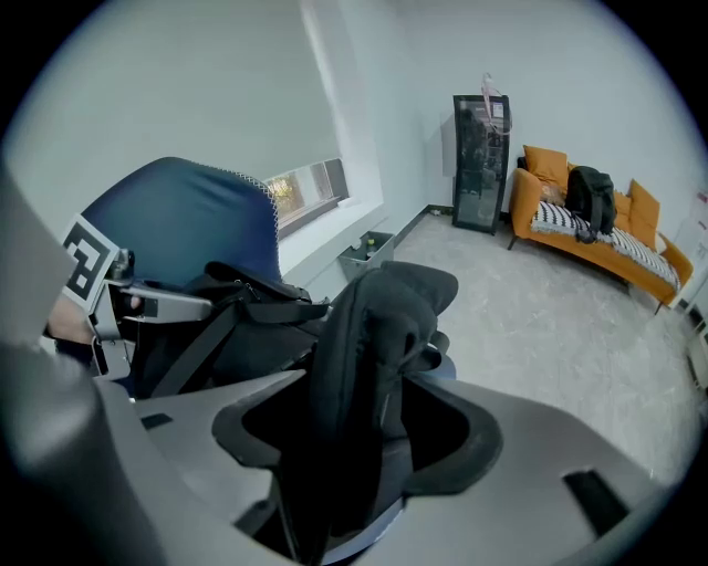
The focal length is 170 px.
- the surface at column 460, row 228 camera range (inches): 48.7
- black cabinet visible: yes
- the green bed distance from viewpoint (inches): no green bed visible
- further back: the surface at column 460, row 212 or the surface at column 227, row 192: surface at column 460, row 212
